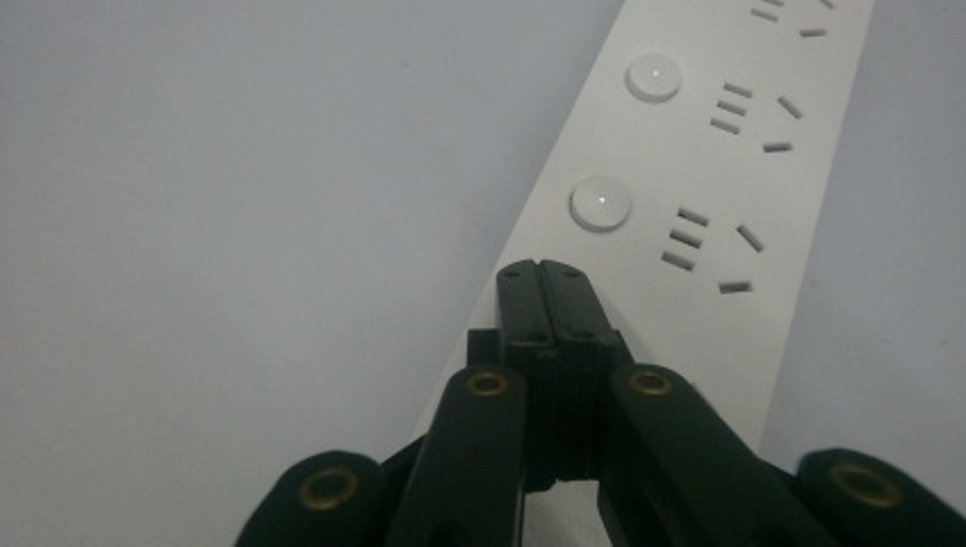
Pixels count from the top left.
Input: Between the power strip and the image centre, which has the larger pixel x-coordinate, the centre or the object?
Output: the object
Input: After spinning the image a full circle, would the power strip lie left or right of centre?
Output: right
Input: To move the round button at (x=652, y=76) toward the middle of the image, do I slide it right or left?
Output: left
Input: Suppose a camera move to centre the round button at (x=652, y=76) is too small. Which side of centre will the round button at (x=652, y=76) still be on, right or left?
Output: right
